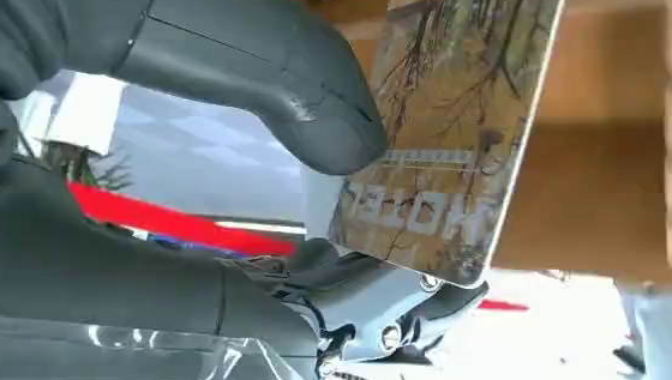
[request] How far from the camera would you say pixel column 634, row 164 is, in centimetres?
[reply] roughly 20.9 cm
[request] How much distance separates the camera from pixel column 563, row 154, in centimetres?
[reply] roughly 22.9 cm
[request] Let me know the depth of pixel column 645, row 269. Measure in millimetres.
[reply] roughly 196 mm
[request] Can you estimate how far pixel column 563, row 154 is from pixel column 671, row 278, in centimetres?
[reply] roughly 6.9 cm
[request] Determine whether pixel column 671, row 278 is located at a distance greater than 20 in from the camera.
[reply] no
